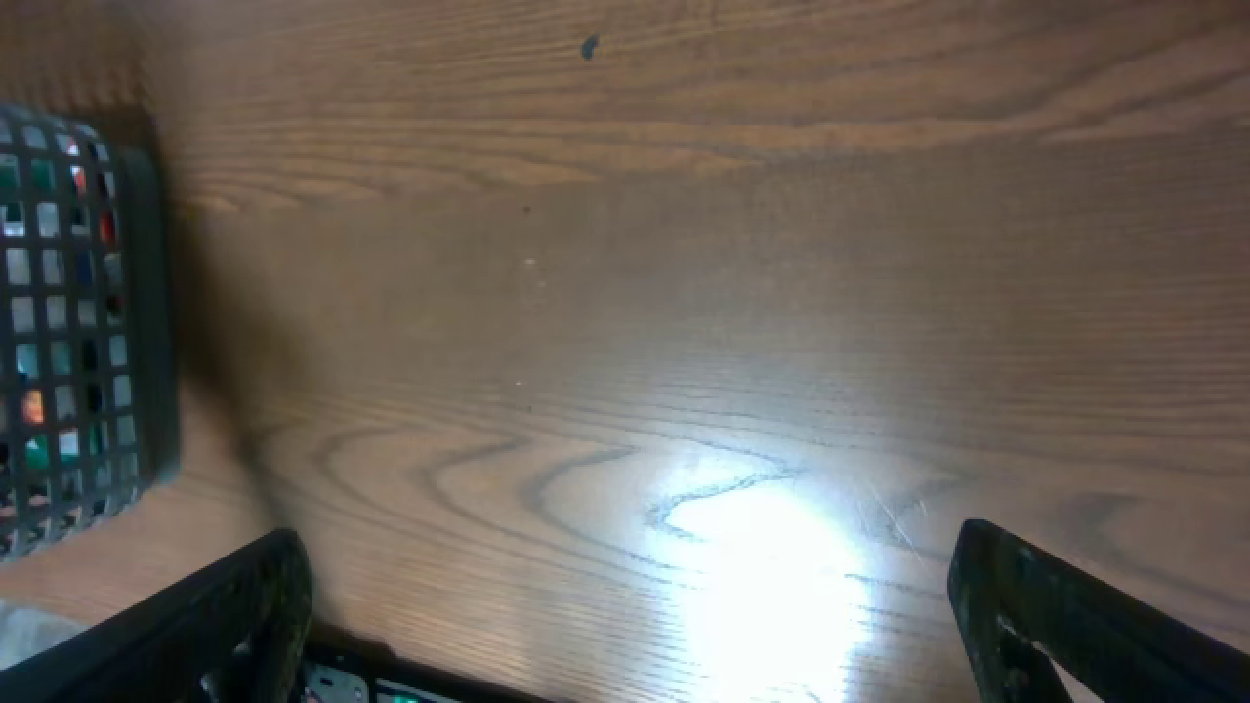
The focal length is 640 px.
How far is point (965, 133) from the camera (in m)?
0.331
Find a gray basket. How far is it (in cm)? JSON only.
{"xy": [88, 409], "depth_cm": 53.2}
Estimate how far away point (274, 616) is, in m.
0.085
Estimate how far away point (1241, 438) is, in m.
0.302
